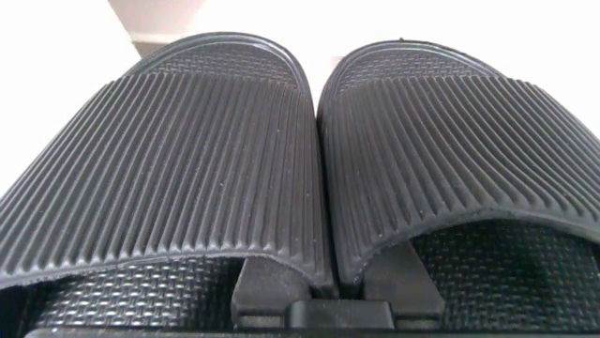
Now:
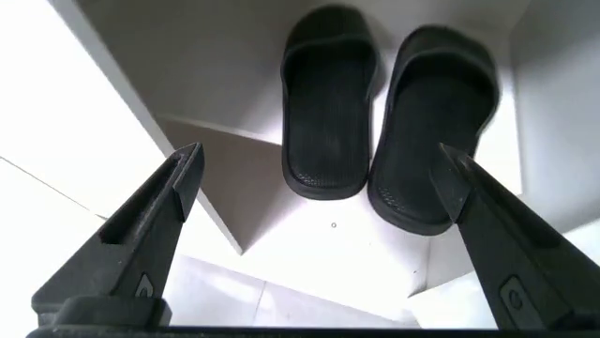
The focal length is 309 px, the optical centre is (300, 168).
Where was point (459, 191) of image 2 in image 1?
on the gripper
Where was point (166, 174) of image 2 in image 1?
on the gripper
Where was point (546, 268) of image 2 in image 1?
on the gripper
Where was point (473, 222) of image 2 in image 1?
on the gripper
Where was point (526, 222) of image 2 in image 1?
on the gripper
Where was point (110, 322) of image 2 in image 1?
on the gripper
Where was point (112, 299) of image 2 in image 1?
on the gripper
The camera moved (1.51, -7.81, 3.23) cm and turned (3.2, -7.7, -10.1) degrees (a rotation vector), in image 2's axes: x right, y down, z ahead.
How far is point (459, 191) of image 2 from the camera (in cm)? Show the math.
Same point in image 1: it moves with the camera, so can't triangulate
Estimated depth ≈ 10.7 cm
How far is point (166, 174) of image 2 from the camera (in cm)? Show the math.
Same point in image 1: it moves with the camera, so can't triangulate
Estimated depth ≈ 10.5 cm
